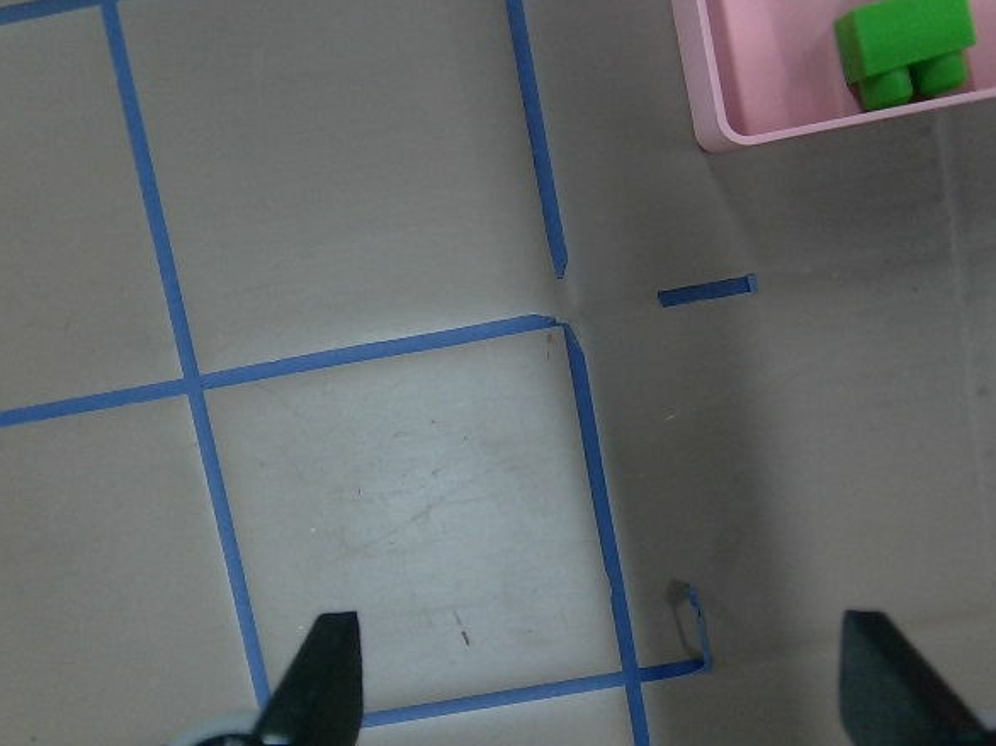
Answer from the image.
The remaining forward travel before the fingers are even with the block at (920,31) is 30.1 centimeters.
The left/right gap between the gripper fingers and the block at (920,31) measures 19.3 centimeters to the right.
